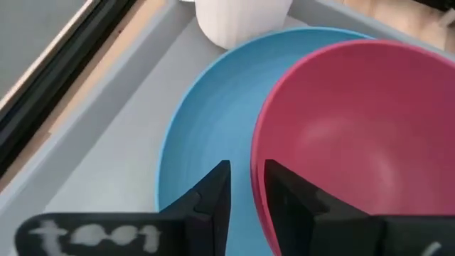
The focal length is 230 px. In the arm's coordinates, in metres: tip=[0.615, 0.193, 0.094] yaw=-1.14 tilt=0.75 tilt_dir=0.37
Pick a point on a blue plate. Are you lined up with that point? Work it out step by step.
Blue plate: at (199, 128)
Spot straight below the gripper: (237, 191)
Error right in the picture ≈ -0.030 m
Error up in the picture ≈ 0.047 m
Picture right, in the arm's axes = (cos(yaw), sin(yaw)) = (cos(-1.14), sin(-1.14)) = (0.418, -0.909)
Picture up, in the arm's axes = (-sin(yaw), cos(yaw)) = (0.909, 0.418)
Move = error right * picture right + error up * picture up = -0.030 * (0.418, -0.909) + 0.047 * (0.909, 0.418) = (0.030, 0.047) m
New position = tip + move = (0.615, 0.193) + (0.030, 0.047) = (0.645, 0.240) m
Distance to move = sqrt(0.030^2 + 0.047^2) = 0.056 m
Lined up (within 0.02 m)? 0.056 >= 0.02, so no
